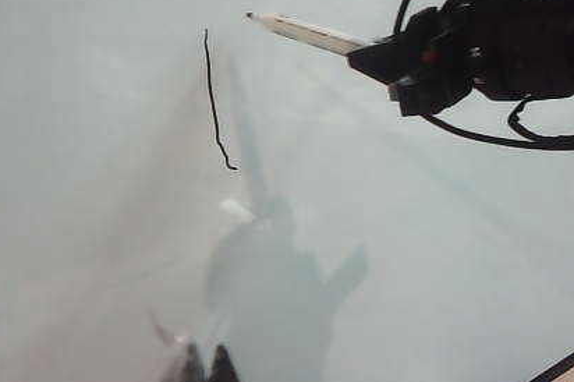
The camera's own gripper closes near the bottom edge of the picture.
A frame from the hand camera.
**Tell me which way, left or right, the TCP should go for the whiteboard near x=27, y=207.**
I'd say left.

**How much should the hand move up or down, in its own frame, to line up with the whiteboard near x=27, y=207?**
The gripper should go 8.0in down.

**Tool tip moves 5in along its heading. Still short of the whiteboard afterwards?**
yep

